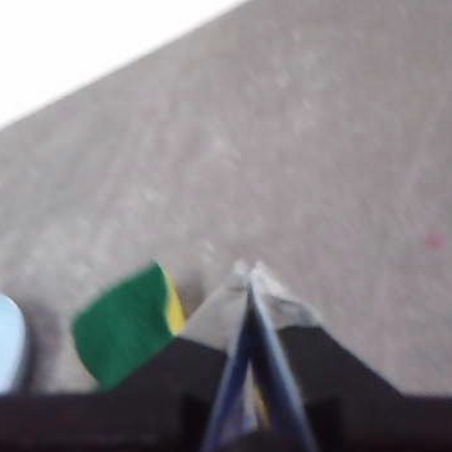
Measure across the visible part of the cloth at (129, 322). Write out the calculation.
Physical span ≈ 6.8 cm
Opposite edges: (80, 361), (174, 287)
Span in pixels = √((174 − 80)² + (361 − 287)²) = 120 px
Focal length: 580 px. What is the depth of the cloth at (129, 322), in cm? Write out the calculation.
Distance = focal length × physical span ÷ span in pixels = 580 × 6.8 ÷ 120 = 32.9 cm
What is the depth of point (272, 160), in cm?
44.6
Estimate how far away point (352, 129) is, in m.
0.420
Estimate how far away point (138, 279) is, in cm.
35.8
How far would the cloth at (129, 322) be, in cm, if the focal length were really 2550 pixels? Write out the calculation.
Distance = focal length × physical span ÷ span in pixels = 2550 × 6.8 ÷ 120 = 144.5 cm
